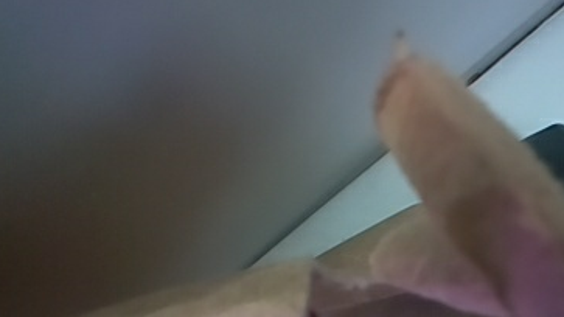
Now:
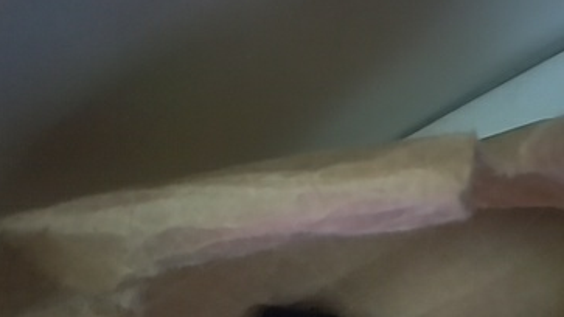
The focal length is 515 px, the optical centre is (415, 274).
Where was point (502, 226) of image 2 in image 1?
[392, 306]
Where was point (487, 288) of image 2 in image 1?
out of view
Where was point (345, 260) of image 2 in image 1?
out of view
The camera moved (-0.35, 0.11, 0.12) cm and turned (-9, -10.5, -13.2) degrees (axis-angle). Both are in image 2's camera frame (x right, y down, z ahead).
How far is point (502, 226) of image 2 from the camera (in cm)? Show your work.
In image 1: (392, 306)
Lens distortion: small
Without the rotation = (392, 306) rotated by (9, 10.5, 13.2) degrees = (489, 230)
Parallax in x = 489 - 502 = -13 px
Pixels from centre = 489 - 415 = 74 px
Depth = (focal length × move right - pixels from centre × move ahead) / parallax = (515 × (-0.35) - 74 × 0.12) / (-13) = (-180.25 - 8.88) / (-13) = -189.13 / (-13) = 14.5 cm
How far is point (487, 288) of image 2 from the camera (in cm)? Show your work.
In image 1: out of view, so can't triangulate
Depth ≈ 14.6 cm
